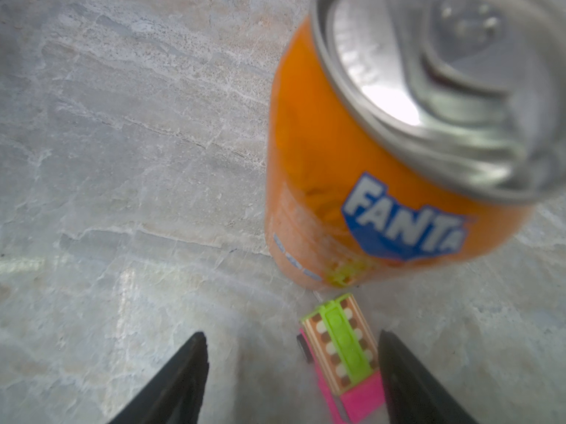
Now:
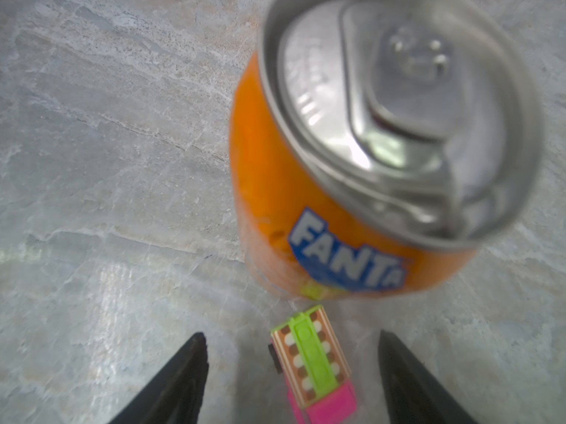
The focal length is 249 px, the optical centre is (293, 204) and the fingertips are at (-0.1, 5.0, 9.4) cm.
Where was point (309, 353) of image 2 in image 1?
[342, 340]
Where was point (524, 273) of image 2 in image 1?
[553, 259]
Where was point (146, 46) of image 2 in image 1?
[163, 50]
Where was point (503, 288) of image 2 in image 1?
[531, 275]
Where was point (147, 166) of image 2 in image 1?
[171, 165]
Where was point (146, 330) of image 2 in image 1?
[176, 323]
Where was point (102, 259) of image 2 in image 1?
[131, 255]
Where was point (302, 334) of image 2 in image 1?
[334, 321]
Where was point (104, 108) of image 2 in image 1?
[126, 110]
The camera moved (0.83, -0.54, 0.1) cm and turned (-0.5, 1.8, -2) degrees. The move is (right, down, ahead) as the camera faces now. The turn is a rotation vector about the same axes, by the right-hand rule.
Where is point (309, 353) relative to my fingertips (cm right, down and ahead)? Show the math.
Match in image 1: (342, 340)
Lens distortion: small
Corrected for the turn = (342, 340) rotated by (0.5, -1.8, 2) degrees = (329, 338)
Parallax in x = 329 − 309 = 20 px
Pixels from centre = 329 − 293 = 36 px
Depth = (focal length × move right − pixels from centre × move ahead) / parallax = (249 × 0.83 − 36 × 0.1) / 20 = (206.67 − 3.6) / 20 = 203.07 / 20 = 10.2 cm
Right of the camera ≈ 0.7 cm
Down from the camera ≈ 5.7 cm
From the fingertips = (right, down, depth) − fingertips = (0.7, 5.7, 10.2) − (-0.1, 5.0, 9.4) = (0.8, 0.7, 0.8) cm
Would the fingertips close on that exact spot? yes
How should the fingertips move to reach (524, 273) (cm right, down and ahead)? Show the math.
Match in image 1: (553, 259)
Lens distortion: small
Corrected for the turn = (553, 259) rotated by (0.5, -1.8, 2) degrees = (535, 264)
Parallax in x = 535 − 524 = 11 px
Pixels from centre = 535 − 293 = 242 px
Depth = (focal length × move right − pixels from centre × move ahead) / parallax = (249 × 0.83 − 242 × 0.1) / 11 = (206.67 − 24.2) / 11 = 182.47 / 11 = 16.6 cm
Right of the camera ≈ 15.5 cm
Down from the camera ≈ 4.3 cm
From the fingertips = (right, down, depth) − fingertips = (15.5, 4.3, 16.6) − (-0.1, 5.0, 9.4) = (15.6, -0.7, 7.2) cm
Would the fingertips close on that exact spot? no
